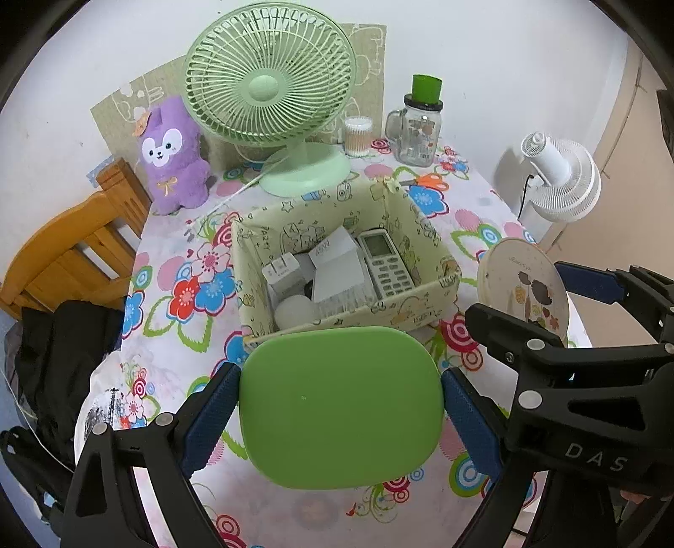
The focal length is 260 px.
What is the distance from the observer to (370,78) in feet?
1.274

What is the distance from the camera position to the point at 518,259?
0.125 m

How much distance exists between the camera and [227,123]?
0.820ft

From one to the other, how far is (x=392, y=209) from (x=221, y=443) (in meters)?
0.338

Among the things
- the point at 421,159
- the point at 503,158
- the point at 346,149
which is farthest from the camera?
the point at 503,158

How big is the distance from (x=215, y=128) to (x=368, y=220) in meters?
0.248

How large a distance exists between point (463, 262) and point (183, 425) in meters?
0.364

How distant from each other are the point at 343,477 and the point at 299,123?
347mm

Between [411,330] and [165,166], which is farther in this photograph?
[165,166]

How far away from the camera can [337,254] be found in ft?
0.966

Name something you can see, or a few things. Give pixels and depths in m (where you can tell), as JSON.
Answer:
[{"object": "small screen", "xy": [379, 244], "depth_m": 0.320}, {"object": "orange wooden chair", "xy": [72, 253]}, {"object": "white plug adapter", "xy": [283, 274], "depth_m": 0.273}]

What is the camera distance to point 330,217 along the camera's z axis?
0.297 metres

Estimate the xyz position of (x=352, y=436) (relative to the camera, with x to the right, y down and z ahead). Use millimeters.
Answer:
(5, 59, 96)

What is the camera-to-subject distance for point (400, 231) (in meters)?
0.294

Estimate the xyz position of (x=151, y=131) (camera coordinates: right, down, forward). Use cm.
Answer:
(-33.5, -29.0, 29.8)

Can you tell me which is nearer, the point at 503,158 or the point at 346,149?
the point at 346,149

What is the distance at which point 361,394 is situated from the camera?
0.102 meters

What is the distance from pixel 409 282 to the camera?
29.2cm
